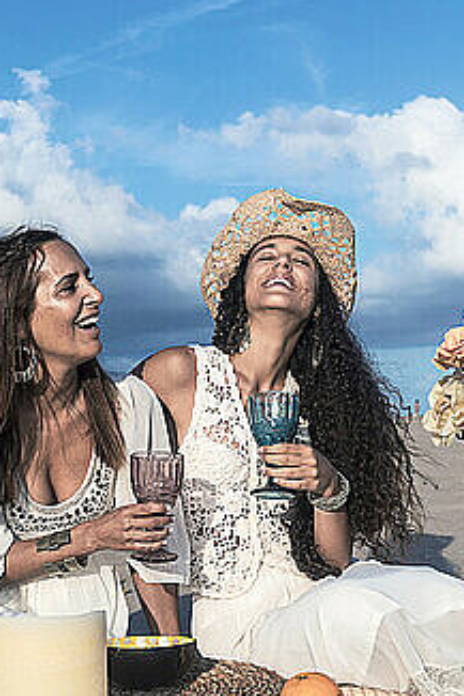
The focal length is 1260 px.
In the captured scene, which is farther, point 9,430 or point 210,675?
point 9,430

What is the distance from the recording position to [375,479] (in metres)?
5.02

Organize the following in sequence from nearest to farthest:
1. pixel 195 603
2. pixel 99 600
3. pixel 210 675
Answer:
pixel 210 675
pixel 99 600
pixel 195 603

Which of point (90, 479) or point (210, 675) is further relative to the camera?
point (90, 479)

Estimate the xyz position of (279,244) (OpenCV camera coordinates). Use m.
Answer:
(0.18, -0.39, 4.77)

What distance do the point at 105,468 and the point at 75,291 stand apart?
563 millimetres

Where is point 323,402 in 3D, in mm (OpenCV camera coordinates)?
(363, 216, 5028)

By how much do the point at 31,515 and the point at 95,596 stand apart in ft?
1.04

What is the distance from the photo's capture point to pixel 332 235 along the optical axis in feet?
16.1

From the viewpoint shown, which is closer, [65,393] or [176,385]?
[65,393]

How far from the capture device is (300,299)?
469 centimetres

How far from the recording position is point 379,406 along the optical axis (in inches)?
203

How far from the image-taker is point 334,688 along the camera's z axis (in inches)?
101

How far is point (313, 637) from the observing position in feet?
13.2

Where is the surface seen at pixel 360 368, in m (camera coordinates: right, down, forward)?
(0.51, 0.08, 5.07)

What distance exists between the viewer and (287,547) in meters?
4.71

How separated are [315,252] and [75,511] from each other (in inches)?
62.1

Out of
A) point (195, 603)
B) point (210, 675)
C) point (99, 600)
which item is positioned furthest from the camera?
point (195, 603)

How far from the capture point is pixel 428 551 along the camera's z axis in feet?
29.9

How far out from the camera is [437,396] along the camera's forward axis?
267 centimetres

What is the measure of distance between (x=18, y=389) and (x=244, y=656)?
1299 mm

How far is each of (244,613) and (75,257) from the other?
1.51 meters

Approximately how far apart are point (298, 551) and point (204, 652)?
0.50 m
